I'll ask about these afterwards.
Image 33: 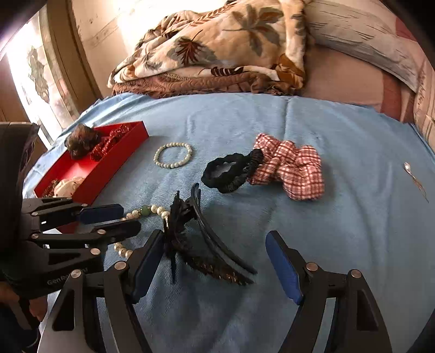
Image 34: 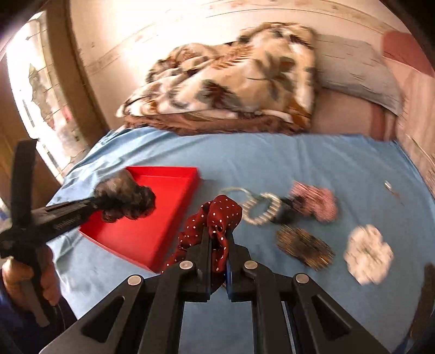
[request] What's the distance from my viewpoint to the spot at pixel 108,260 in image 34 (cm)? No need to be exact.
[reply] 26
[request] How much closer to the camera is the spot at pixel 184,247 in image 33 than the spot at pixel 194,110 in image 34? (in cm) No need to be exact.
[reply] 39
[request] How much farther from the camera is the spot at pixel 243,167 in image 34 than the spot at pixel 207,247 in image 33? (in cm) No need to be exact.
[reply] 25
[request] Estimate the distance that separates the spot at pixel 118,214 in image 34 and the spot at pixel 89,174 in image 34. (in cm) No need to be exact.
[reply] 44
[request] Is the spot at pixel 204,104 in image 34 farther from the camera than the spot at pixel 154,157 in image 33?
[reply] yep
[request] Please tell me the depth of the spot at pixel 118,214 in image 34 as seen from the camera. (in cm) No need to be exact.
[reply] 20
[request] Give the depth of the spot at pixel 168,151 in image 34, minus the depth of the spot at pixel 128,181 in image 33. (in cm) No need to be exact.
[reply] 29
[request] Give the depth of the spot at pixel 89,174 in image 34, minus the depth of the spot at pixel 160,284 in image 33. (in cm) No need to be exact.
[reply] 36
